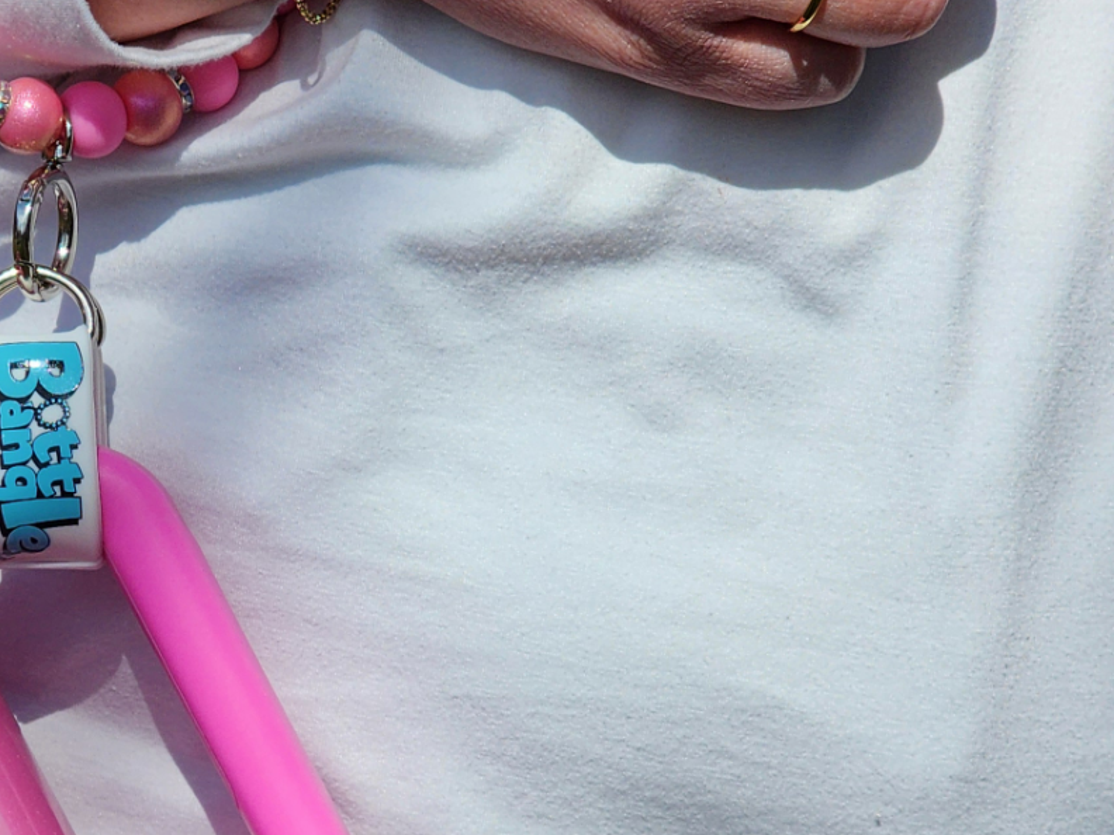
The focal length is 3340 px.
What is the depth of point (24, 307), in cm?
63.8
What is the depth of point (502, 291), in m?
0.612
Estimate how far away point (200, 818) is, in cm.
65.1
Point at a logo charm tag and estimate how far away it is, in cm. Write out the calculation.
Position in the image: (35, 449)
Edge pixels: (38, 564), (55, 277)
Size in pixels = √((55 - 38)² + (564 - 277)²) = 288 px
Actual size ≈ 5.3 cm
Distance = focal length · actual size / size in pixels = 3340 · 5.3 / 288 = 61.5 cm
